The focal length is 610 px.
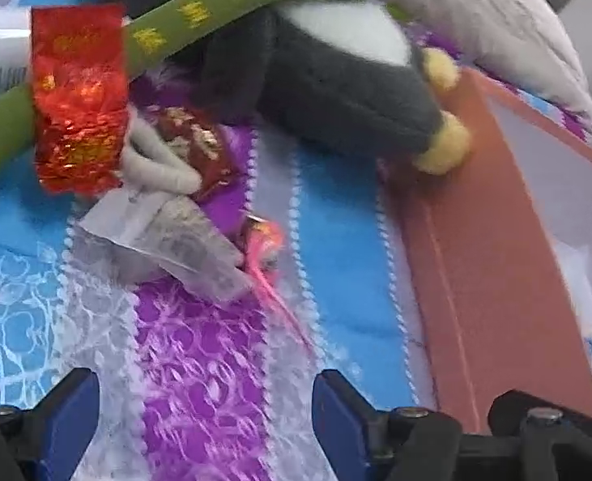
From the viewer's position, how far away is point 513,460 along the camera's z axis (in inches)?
3.64

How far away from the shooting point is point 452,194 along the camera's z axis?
0.458 meters

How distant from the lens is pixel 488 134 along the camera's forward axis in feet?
1.441

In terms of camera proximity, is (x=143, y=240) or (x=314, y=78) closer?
(x=143, y=240)

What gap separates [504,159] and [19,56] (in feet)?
1.080

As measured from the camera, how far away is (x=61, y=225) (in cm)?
31.2

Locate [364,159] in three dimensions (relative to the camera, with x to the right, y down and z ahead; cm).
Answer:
(5.8, -6.7, 50.2)

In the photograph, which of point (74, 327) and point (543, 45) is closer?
point (74, 327)

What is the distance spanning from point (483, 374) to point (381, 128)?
0.593ft

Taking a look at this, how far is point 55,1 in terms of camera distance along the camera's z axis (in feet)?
1.346

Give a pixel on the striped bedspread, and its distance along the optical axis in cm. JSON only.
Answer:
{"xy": [14, 317], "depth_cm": 26.9}

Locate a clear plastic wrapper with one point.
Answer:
[168, 244]

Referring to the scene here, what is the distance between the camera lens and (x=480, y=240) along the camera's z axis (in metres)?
0.418

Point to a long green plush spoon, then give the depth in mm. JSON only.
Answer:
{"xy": [176, 25], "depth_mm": 339}

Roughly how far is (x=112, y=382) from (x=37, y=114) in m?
0.139

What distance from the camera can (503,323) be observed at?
1.239ft

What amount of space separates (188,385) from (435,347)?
7.71 inches

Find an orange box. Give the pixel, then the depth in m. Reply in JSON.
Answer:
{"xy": [476, 300], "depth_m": 0.404}

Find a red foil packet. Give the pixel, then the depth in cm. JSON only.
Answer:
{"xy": [79, 98], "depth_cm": 29.6}

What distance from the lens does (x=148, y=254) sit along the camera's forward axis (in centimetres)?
29.9

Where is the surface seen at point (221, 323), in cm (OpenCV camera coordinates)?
(-4.1, 4.6, 33.4)

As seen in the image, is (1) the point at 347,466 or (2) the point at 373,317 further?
(2) the point at 373,317
